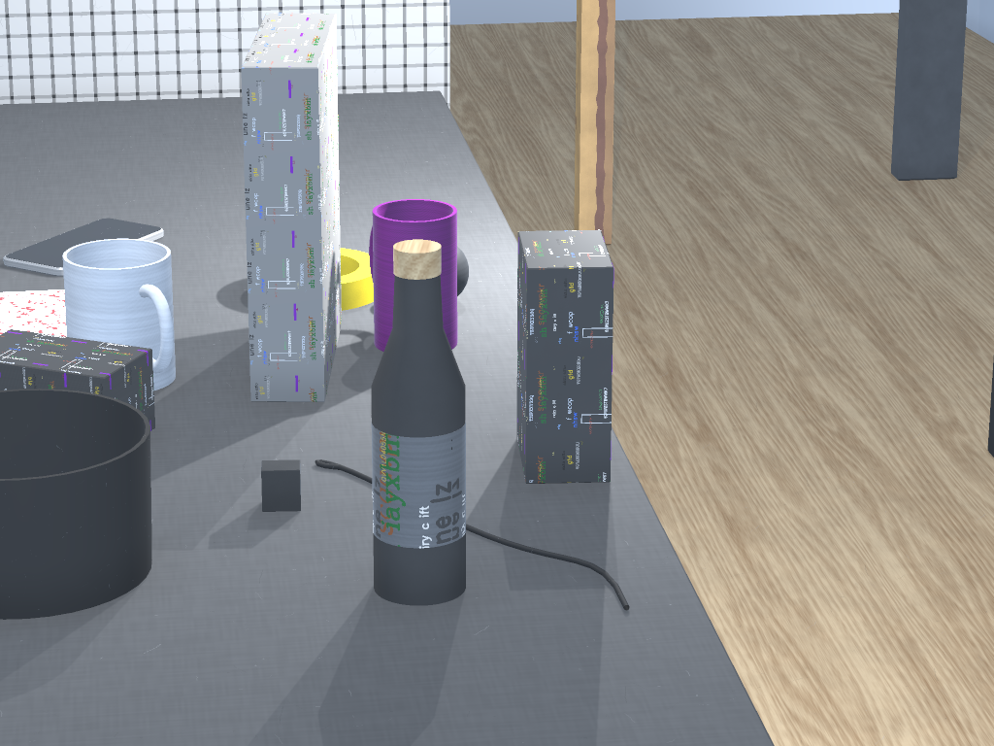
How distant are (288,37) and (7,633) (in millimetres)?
608

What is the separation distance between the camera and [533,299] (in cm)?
192.1

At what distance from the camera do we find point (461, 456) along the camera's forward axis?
1752mm

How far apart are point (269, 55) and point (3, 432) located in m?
0.383

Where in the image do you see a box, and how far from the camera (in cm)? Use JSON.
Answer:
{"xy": [564, 356], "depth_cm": 193.7}

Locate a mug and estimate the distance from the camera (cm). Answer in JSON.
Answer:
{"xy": [122, 298], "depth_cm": 211.2}

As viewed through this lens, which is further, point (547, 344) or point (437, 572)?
point (547, 344)

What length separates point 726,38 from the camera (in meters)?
6.516

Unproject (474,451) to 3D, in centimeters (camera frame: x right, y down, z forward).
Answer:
(-1.7, 5.8, 202.9)

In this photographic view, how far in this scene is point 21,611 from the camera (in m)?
1.740

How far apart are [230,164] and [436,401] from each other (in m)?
1.121

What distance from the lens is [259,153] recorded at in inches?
81.22

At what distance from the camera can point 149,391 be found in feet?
6.725

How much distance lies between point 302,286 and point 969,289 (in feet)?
8.960

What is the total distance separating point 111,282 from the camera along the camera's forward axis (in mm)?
2106

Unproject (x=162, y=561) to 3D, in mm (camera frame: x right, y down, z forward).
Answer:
(-222, 126, 1833)

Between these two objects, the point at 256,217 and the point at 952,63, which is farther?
the point at 952,63

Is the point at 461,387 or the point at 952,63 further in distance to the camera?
the point at 952,63

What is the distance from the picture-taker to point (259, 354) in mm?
2115
